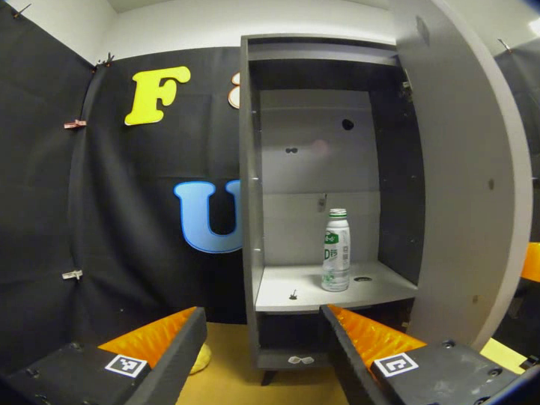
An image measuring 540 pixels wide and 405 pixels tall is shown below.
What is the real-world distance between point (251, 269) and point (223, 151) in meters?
0.586

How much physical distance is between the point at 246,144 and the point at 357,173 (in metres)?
0.420

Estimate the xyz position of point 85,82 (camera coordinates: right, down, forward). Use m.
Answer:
(-0.855, -0.631, 0.730)

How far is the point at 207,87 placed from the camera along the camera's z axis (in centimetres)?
85.6

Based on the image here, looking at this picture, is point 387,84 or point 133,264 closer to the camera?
point 387,84

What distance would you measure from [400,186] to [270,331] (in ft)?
1.901

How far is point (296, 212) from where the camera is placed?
0.692 m

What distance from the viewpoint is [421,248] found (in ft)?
1.409

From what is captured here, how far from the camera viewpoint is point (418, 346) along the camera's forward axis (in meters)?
0.077

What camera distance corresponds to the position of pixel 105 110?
0.794 m

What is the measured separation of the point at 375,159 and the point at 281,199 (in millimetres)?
328

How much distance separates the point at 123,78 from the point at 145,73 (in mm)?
115

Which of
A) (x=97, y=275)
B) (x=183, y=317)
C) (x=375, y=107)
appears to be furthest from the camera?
(x=97, y=275)

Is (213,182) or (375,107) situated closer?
(375,107)

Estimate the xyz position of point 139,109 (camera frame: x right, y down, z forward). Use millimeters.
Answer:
(-543, -440, 825)

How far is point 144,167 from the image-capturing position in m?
0.838

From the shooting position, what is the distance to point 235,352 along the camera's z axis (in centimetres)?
64.8

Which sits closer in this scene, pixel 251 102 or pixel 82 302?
pixel 251 102

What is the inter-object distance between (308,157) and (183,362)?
0.667 meters

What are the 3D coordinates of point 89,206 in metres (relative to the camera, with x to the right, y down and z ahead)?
(-0.746, 0.024, 0.790)

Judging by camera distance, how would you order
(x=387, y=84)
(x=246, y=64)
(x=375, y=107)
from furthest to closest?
(x=375, y=107) → (x=387, y=84) → (x=246, y=64)

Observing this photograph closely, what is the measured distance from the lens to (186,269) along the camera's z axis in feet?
2.808

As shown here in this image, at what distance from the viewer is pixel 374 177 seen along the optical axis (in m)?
0.684
